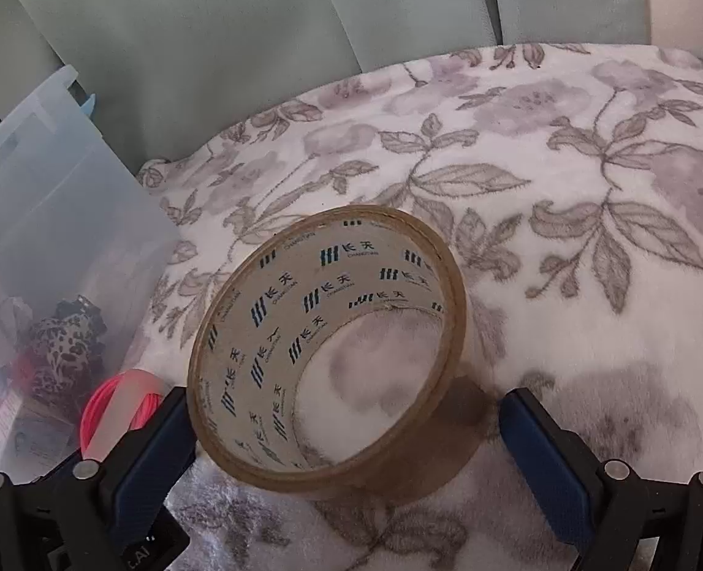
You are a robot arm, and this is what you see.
As far as I can tell, the spot at column 169, row 80 is 11 inches from the camera.
In this image, the depth of the container at column 53, row 192 is roughly 7 inches.
The actual distance between the container at column 53, row 192 and the grey-green padded backrest at column 217, row 2 is close to 7 inches.
The depth of the spot at column 63, row 203 is 7 inches.
In this image, the depth of the grey-green padded backrest at column 217, row 2 is roughly 9 inches.
Between the spot at column 203, row 532 and the spot at column 537, row 173, the nearer to the camera turns out to be the spot at column 203, row 532.
The spot at column 605, row 380 has a depth from the camera of 4 inches.
The actual distance between the spot at column 169, row 80 and the spot at column 605, row 380 is close to 15 inches.
